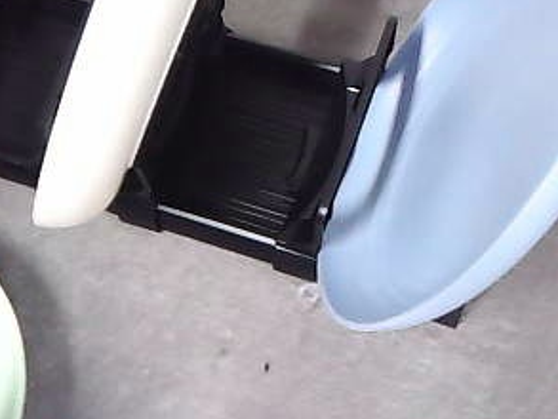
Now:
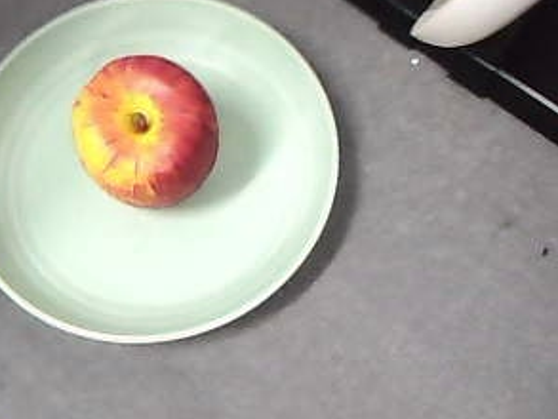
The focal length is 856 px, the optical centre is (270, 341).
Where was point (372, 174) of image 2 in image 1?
[78, 345]
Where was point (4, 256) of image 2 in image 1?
out of view
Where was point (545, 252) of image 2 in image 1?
[267, 367]
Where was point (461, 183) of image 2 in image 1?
[167, 325]
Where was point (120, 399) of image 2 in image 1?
out of view
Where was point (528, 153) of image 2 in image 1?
[221, 272]
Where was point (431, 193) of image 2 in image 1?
[141, 345]
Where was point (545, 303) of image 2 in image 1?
out of view
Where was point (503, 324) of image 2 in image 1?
out of view
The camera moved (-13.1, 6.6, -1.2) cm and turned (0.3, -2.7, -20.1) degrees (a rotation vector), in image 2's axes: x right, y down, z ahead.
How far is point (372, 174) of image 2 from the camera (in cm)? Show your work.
Same point in image 1: (78, 345)
Lens distortion: small
Corrected for the turn = (78, 345) rotated by (-0.3, 2.7, 20.1) degrees = (129, 291)
Parallax in x = 129 - 372 = -243 px
Pixels from centre = 129 - 270 = -141 px
Depth = (focal length * move right - pixels from centre * move ahead) / parallax = (856 * (-13.1) - (-141) * (-1.2)) / (-243) = (-11213.6 - 169.2) / (-243) = -11382.8 / (-243) = 46.8 cm
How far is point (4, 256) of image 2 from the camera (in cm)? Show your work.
Same point in image 1: out of view, so can't triangulate
Depth by eye ≈ 44.5 cm
